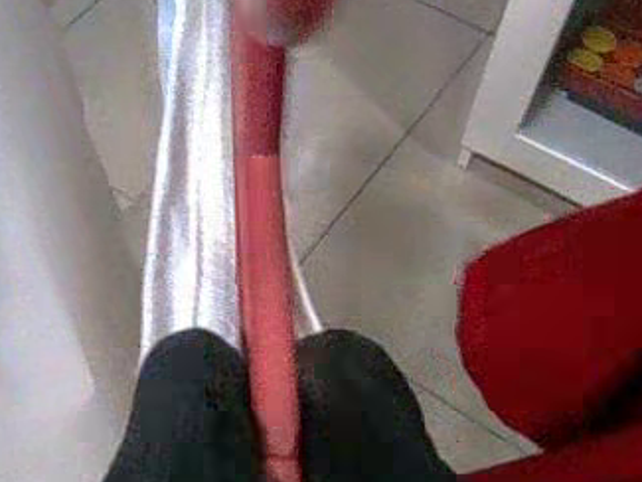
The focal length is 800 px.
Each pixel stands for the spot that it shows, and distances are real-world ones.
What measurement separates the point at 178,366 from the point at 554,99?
1.081 m

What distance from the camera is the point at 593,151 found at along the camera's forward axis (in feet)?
3.467

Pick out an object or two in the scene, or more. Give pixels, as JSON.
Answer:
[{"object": "red hanger", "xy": [257, 238]}]

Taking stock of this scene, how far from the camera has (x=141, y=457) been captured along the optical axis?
0.067 meters

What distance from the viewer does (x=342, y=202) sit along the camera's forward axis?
1141 millimetres

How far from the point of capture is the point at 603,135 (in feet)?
3.511

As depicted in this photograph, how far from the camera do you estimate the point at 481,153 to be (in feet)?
3.706

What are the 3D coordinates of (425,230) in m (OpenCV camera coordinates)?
(0.140, -0.013, 1.121)

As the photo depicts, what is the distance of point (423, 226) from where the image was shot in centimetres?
112.3

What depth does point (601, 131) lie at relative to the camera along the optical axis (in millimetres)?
1072

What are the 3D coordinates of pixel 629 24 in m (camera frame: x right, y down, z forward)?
(0.350, -0.247, 1.003)

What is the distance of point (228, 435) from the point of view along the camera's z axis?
6.8 cm

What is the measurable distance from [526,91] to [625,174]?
0.528ft
